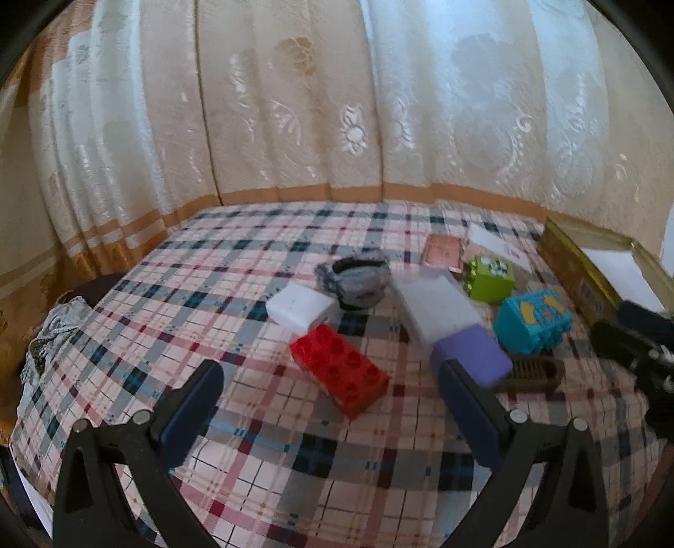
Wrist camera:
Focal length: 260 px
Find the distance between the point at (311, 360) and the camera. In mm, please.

roughly 156mm

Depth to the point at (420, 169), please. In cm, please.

roughly 33.9cm

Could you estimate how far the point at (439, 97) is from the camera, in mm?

roughly 282mm

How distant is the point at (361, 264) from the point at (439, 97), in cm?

roughly 31.0cm

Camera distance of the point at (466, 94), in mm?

roughly 261mm

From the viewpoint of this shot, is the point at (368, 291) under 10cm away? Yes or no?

no

